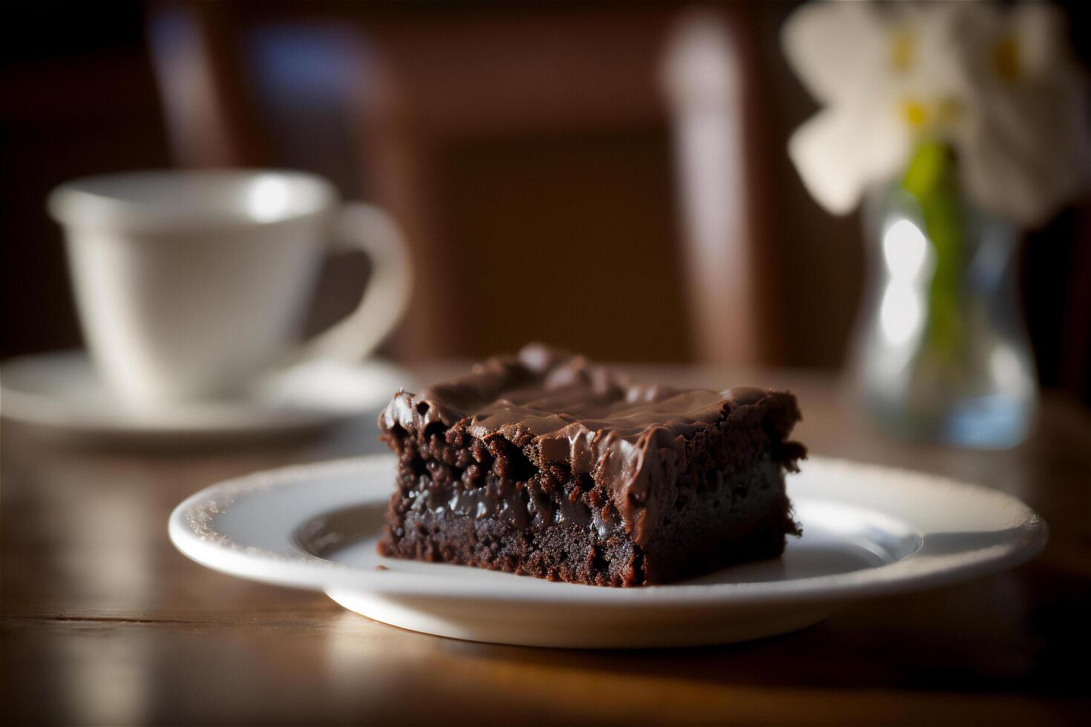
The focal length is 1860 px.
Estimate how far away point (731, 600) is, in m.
0.320
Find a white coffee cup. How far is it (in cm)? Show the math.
Position in the image: (218, 274)
Edge pixels: (74, 278), (408, 271)
Size in pixels = √((408 - 74)² + (278 - 271)²) = 334 px
Physical size ≈ 10.1 cm
Distance from the camera = focal length × physical size / size in pixels = 1860 × 10.1 / 334 = 56.2 cm
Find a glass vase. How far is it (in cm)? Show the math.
Position in the image: (942, 327)
Edge pixels: (902, 185), (968, 445)
Size in pixels = √((968 - 902)² + (445 - 185)²) = 268 px
Physical size ≈ 7.6 cm
Distance from the camera = focal length × physical size / size in pixels = 1860 × 7.6 / 268 = 52.7 cm
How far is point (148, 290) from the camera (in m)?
0.547
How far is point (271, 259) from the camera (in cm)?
56.1
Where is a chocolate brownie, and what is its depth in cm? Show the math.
Position in the image: (588, 472)
Edge pixels: (398, 466), (794, 469)
Size in pixels = √((794 - 398)² + (469 - 466)²) = 396 px
Physical size ≈ 8.3 cm
Distance from the camera = focal length × physical size / size in pixels = 1860 × 8.3 / 396 = 39.0 cm
